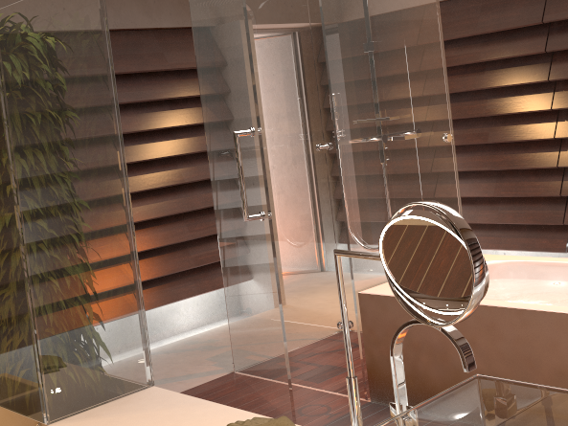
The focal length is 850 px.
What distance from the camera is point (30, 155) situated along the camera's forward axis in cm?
217

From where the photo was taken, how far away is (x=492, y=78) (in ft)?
19.6

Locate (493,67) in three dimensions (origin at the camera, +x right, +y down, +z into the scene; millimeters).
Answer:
(1450, -1014, 5994)

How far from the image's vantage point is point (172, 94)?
18.2ft

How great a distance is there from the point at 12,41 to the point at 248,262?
82.1 inches

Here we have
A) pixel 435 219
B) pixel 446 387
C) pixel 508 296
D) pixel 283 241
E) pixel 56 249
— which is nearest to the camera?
pixel 435 219

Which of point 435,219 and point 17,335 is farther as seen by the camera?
point 17,335

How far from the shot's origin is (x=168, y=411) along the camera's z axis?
7.36ft

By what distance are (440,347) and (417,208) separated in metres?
0.84

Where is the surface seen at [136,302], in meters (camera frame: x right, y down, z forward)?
(-0.42, 0.25, 2.42)

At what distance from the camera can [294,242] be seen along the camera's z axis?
4892 millimetres

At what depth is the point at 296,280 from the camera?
16.1 feet

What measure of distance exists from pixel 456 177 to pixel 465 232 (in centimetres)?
333

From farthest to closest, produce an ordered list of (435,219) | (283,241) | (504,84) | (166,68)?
1. (504,84)
2. (166,68)
3. (283,241)
4. (435,219)

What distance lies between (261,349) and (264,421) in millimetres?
1954

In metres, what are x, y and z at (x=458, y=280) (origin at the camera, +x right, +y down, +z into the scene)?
(0.25, 0.10, 1.25)

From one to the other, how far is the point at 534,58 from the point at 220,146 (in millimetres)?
2647

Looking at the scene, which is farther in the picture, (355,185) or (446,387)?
(355,185)

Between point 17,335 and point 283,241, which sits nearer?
point 17,335

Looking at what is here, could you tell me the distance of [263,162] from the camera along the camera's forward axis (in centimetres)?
363

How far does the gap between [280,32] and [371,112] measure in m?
1.09

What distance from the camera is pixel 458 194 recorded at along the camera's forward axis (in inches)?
176

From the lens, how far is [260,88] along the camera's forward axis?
4697 millimetres
